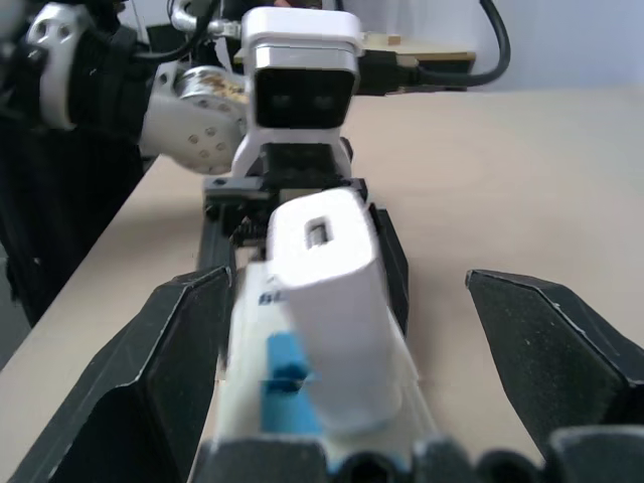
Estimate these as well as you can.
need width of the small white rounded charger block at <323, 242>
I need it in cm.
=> 2.4 cm
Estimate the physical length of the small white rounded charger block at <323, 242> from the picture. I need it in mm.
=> 69 mm
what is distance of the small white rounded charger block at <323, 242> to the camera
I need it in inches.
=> 4.2 in
